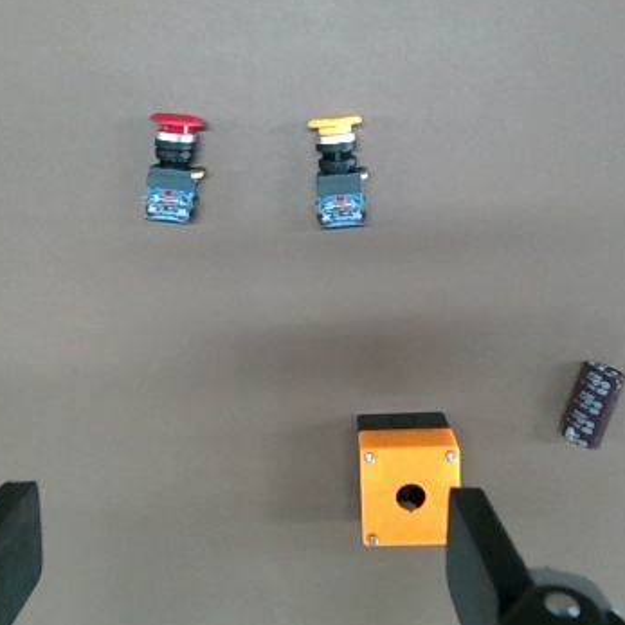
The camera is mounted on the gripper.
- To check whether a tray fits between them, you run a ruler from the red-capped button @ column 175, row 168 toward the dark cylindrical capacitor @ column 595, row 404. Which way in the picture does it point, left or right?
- right
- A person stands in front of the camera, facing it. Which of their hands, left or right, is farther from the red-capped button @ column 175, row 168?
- left
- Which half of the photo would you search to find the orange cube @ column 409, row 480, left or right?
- right
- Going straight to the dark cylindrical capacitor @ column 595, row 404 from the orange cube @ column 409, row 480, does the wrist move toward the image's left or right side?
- right
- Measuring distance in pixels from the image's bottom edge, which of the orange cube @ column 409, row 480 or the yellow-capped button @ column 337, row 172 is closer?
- the orange cube
